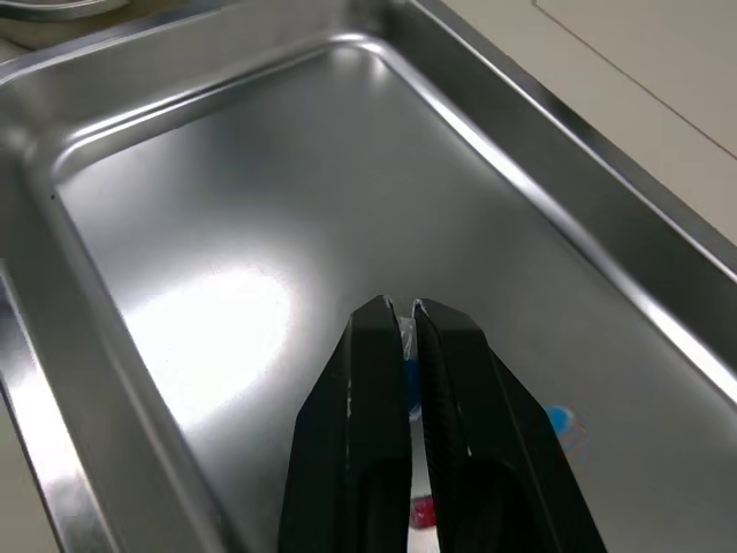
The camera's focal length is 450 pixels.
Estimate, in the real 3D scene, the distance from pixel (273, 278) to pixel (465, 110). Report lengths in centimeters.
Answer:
11.5
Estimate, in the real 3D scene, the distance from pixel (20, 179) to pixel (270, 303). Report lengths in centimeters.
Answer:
10.4
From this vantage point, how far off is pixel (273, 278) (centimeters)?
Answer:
16.1
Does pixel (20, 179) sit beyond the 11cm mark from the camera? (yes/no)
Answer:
Yes
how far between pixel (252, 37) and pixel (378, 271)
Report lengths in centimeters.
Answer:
12.5
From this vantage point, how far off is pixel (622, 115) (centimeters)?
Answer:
22.3
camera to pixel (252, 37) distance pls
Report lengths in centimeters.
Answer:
20.1
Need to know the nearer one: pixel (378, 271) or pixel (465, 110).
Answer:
pixel (378, 271)
